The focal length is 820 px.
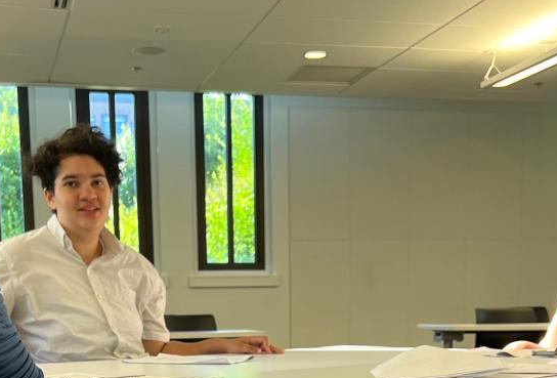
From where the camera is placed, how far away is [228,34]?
20.3ft

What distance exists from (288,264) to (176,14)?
440 centimetres

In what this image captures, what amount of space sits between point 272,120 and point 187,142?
3.34 ft

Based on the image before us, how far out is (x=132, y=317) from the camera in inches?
113

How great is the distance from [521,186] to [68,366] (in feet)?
28.7

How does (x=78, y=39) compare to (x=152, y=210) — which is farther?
(x=152, y=210)

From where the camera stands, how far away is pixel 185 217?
30.2 feet

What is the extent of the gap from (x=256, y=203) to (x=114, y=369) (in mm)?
7562

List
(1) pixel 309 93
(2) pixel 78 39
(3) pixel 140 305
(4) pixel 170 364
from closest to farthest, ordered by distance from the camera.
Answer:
(4) pixel 170 364 < (3) pixel 140 305 < (2) pixel 78 39 < (1) pixel 309 93

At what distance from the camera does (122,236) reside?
9163 mm

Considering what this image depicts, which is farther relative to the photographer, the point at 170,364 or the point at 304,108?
the point at 304,108

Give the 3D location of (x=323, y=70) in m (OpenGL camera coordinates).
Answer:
(0.41, 1.10, -7.59)

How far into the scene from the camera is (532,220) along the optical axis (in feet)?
33.4

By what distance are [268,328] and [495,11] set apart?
478cm

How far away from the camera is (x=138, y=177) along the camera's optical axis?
30.1 feet

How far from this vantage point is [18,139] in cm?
877

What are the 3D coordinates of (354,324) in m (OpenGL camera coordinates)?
(0.87, -1.54, -9.54)

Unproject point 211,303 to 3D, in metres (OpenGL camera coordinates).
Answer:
(-0.75, -1.27, -9.18)

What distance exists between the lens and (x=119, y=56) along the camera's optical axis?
688cm

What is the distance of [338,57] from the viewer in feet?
23.3

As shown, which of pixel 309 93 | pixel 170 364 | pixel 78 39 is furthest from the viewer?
pixel 309 93

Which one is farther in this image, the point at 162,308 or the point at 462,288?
the point at 462,288

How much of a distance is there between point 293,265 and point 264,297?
49 cm
